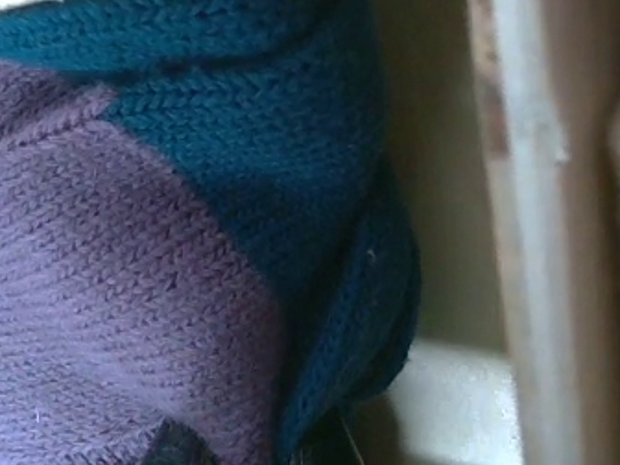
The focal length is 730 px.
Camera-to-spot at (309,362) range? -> 3.1 in
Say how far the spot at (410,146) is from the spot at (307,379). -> 1.3 in
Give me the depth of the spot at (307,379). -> 3.1 in
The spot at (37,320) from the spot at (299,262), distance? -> 1.2 in
